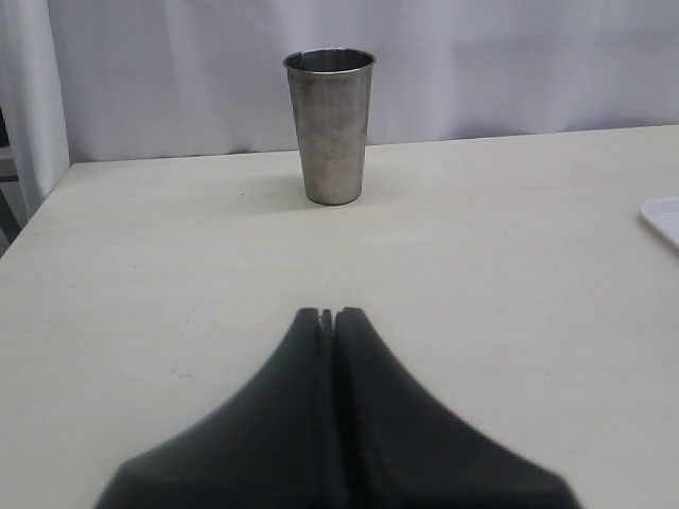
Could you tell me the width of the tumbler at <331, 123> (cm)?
7.1 centimeters wide.
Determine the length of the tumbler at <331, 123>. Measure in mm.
My estimate is 159 millimeters.
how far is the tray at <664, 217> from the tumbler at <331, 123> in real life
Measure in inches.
Roughly 13.0 inches in a straight line.
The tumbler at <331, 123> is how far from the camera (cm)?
Estimated at 49.3 centimeters.
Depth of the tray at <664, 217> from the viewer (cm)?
Roughly 50.4 centimeters from the viewpoint.
